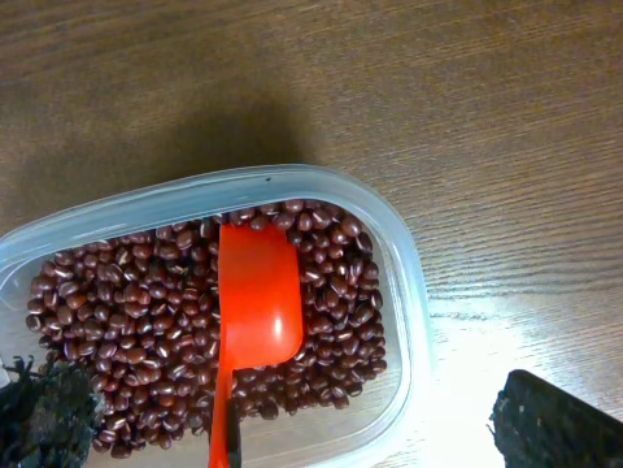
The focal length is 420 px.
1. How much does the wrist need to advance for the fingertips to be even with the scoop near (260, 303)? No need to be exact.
0.05 m
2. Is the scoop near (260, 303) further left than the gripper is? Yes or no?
Yes
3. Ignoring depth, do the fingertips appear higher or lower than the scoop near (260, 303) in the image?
Lower
